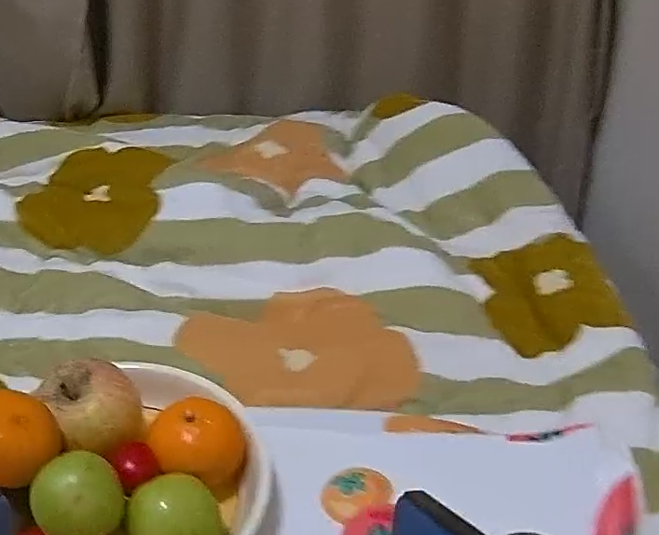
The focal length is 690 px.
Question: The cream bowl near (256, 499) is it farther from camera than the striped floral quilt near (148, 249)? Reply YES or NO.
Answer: NO

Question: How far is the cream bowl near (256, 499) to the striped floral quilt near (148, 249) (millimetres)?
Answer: Somewhere around 627 mm.

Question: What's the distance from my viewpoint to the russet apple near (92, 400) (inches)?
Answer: That's 15.8 in.

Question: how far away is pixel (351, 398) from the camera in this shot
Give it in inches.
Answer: Maybe 29.8 in.

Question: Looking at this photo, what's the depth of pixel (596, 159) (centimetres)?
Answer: 143.1 cm from the camera.

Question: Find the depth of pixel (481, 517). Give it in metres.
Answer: 0.426 m.

